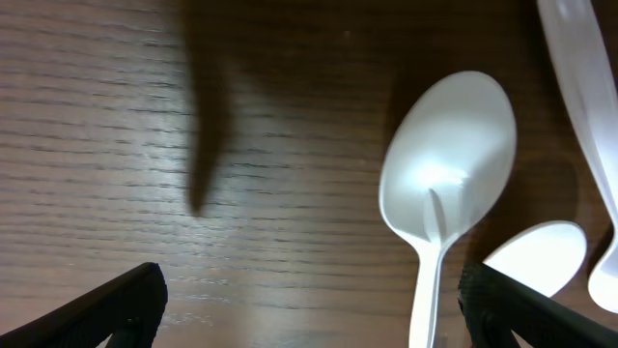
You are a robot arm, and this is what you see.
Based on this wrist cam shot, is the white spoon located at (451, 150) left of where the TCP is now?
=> no
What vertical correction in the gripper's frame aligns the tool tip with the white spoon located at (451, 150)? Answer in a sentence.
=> In the gripper's own frame, the vertical correction needed to align with the white spoon located at (451, 150) is 40 millimeters up.
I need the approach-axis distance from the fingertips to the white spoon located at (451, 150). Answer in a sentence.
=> Ignoring sideways offset, the white spoon located at (451, 150) is ahead of the fingertips along the gripper's pointing direction by 12 millimeters.
